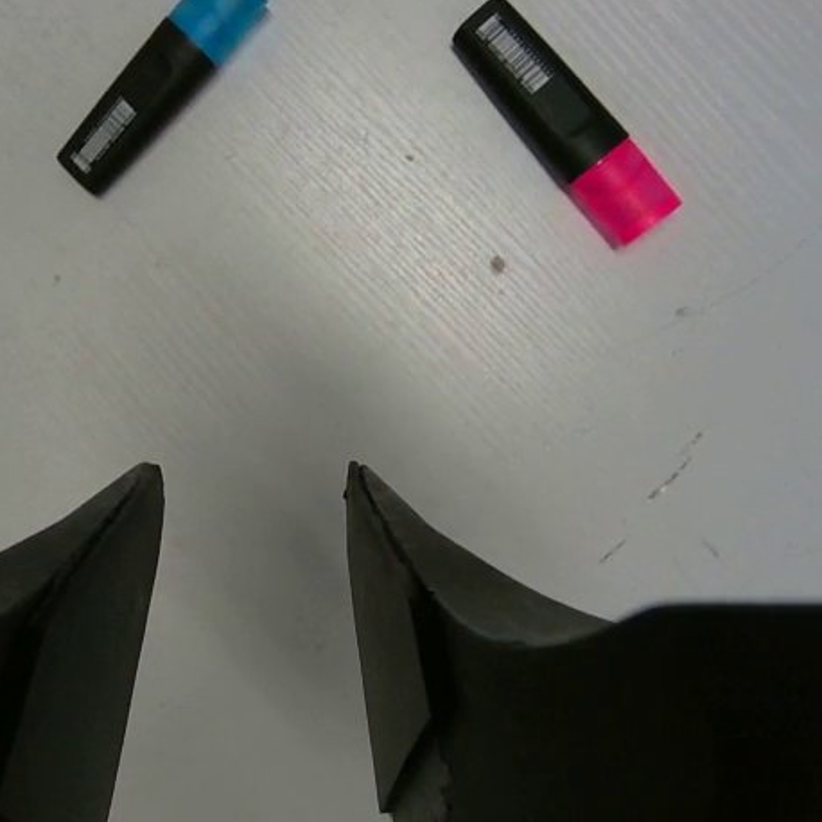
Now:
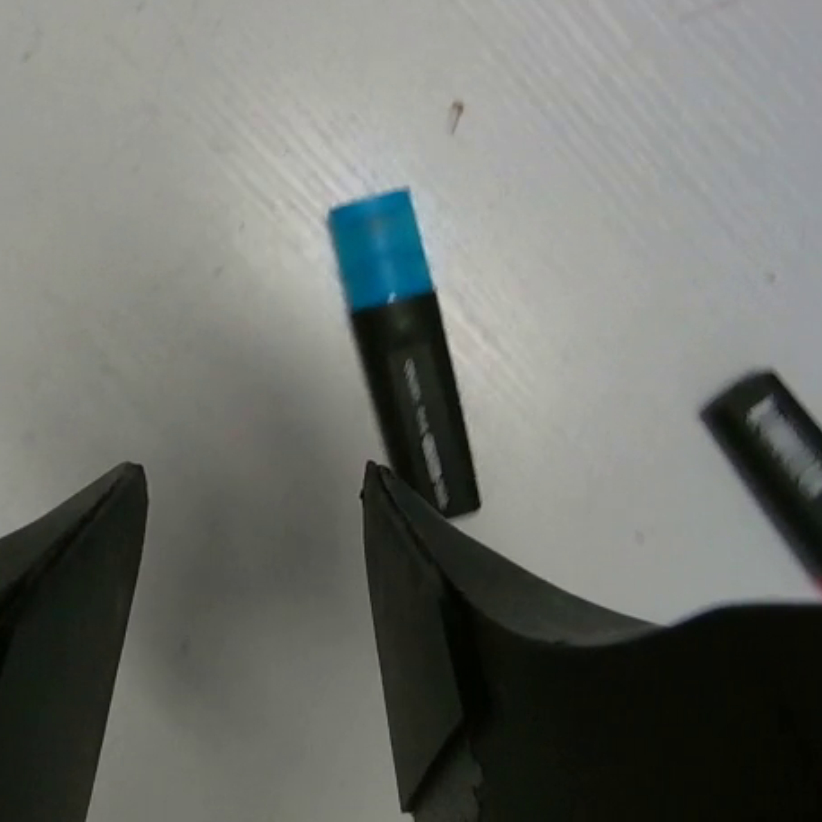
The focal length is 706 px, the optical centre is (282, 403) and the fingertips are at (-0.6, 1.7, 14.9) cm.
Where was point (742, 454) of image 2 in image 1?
[478, 68]
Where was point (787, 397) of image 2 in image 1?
[511, 13]
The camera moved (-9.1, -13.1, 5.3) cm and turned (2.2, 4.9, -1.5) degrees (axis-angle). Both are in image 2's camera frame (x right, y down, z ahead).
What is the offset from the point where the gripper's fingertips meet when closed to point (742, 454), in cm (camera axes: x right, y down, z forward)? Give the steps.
In image 1: (478, 68)
Lens distortion: small
With the camera's turn undone = (478, 68) rotated by (-2.2, -4.9, 1.5) degrees = (420, 111)
Shift in y = 111 − 454 = -343 px
Pixels from centre = 111 − 403 = -292 px
Depth = (focal length × move down − pixels from centre × move ahead) ÷ shift = (706 × (-13.1) − (-292) × 5.3) ÷ (-343) = (-9248.6 − (-1547.6)) ÷ (-343) = -7701 ÷ (-343) = 22.5 cm
Right of the camera ≈ 14.9 cm
Down from the camera ≈ 1.7 cm
From the fingertips = (right, down, depth) − fingertips = (14.9, 1.7, 22.5) − (-0.6, 1.7, 14.9) = (15.5, 0.0, 7.6) cm
Would the fingertips close on that exact spot? no
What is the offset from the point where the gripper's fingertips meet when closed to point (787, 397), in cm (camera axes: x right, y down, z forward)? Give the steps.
In image 1: (511, 13)
Lens distortion: small
With the camera's turn undone = (511, 13) rotated by (-2.2, -4.9, 1.5) degrees = (451, 61)
Shift in x = 451 − 787 = -336 px
Pixels from centre = 451 − 282 = 169 px
Depth = (focal length × move right − pixels from centre × move ahead) ÷ shift = (706 × (-9.1) − 169 × 5.3) ÷ (-336) = (-6424.6 − 895.7) ÷ (-336) = -7320.3 ÷ (-336) = 21.8 cm
Right of the camera ≈ 15.8 cm
Down from the camera ≈ -0.2 cm
From the fingertips = (right, down, depth) − fingertips = (15.8, -0.2, 21.8) − (-0.6, 1.7, 14.9) = (16.4, -1.9, 6.9) cm
Would the fingertips close on that exact spot? no
